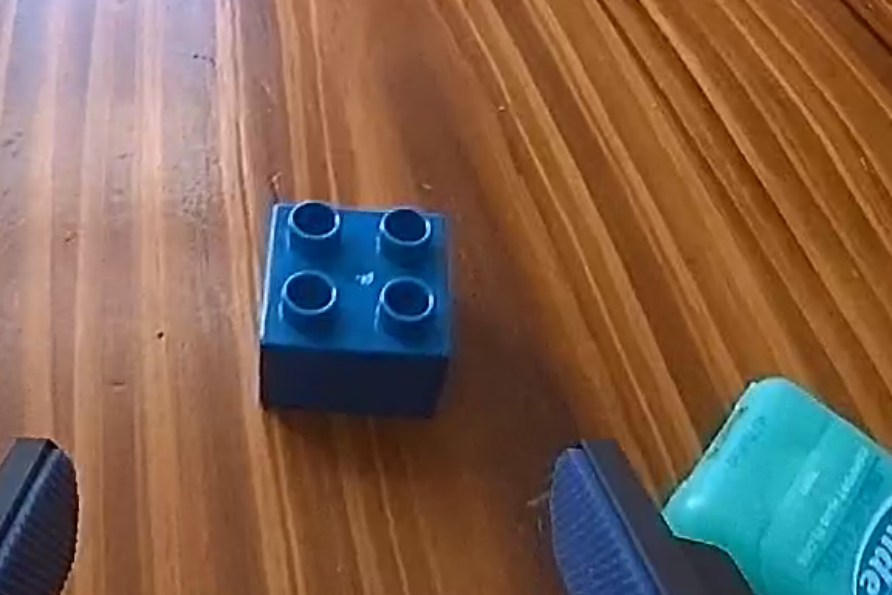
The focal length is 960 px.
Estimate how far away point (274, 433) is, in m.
0.161
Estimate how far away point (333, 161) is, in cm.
20.7
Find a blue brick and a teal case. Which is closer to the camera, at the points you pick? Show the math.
Blue brick: at (352, 282), depth: about 15.9 cm
Teal case: at (843, 541), depth: about 12.9 cm
Compare the depths: 12.9 < 15.9
Closer: teal case
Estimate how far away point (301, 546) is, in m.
0.147
